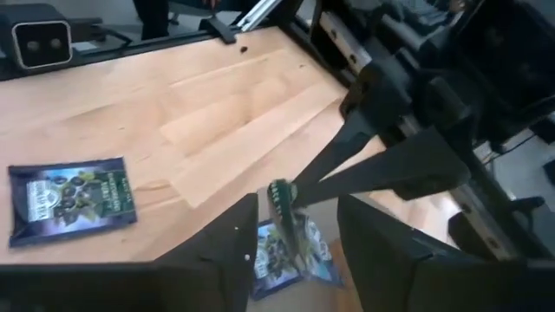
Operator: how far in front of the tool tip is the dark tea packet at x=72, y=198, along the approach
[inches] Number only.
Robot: 3.6
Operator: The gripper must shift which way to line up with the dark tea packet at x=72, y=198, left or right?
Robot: left
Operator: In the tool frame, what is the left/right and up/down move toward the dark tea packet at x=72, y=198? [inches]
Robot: 6.5 to the left; 1.9 down
